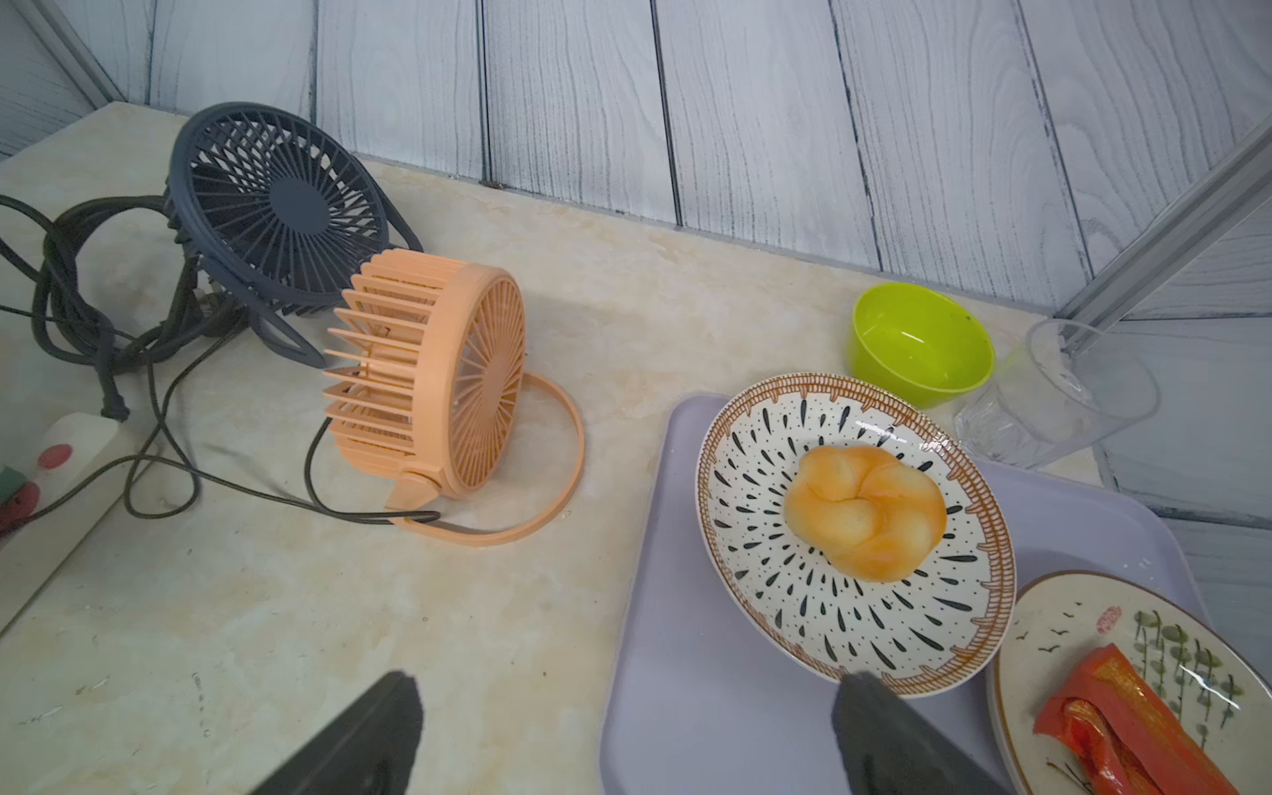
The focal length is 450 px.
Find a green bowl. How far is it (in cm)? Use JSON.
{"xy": [921, 349], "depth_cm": 39.5}
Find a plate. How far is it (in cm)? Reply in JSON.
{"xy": [921, 631], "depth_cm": 26.7}
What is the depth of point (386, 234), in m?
0.363
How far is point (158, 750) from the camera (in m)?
0.231
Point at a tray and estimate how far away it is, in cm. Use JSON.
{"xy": [717, 713], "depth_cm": 25.2}
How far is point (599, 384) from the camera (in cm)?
36.7
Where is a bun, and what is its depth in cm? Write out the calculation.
Location: (863, 503)
Edge pixels: (832, 565), (894, 457)
Size in pixels = sqrt((894 - 832)^2 + (565 - 457)^2) = 125 px
Real size ≈ 8.1 cm
Depth = focal length * real size / size in pixels = 450 * 8.1 / 125 = 29.2 cm
